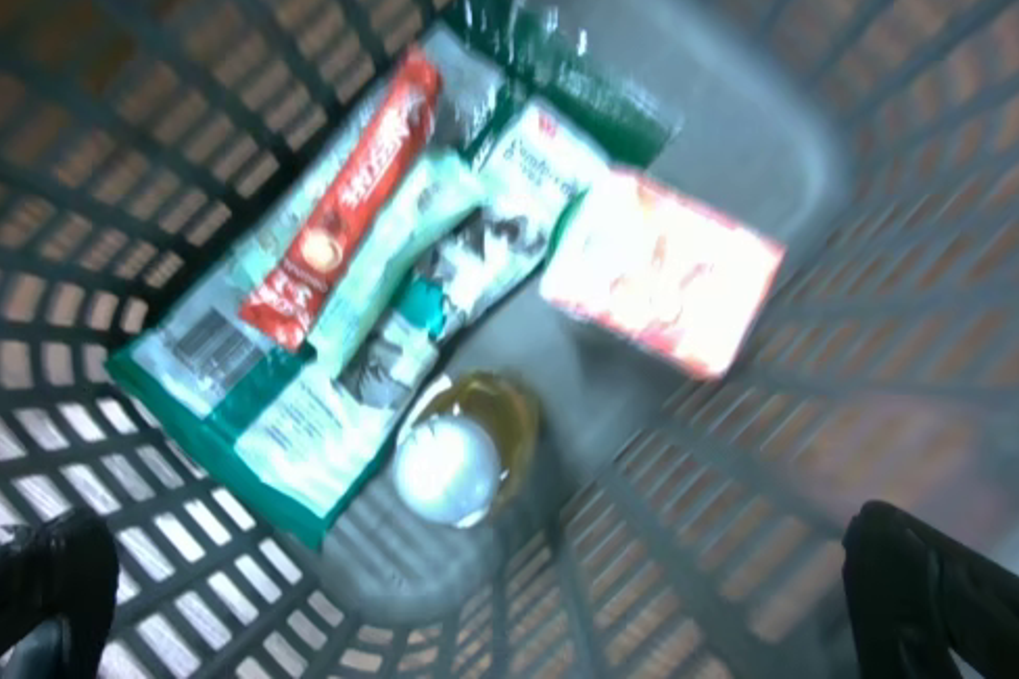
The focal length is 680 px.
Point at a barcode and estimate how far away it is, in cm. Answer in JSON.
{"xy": [216, 352], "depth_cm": 34.3}
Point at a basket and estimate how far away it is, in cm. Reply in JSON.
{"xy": [97, 80], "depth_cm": 24.6}
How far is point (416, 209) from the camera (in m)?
0.33
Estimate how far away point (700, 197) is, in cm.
35.1
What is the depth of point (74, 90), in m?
0.24
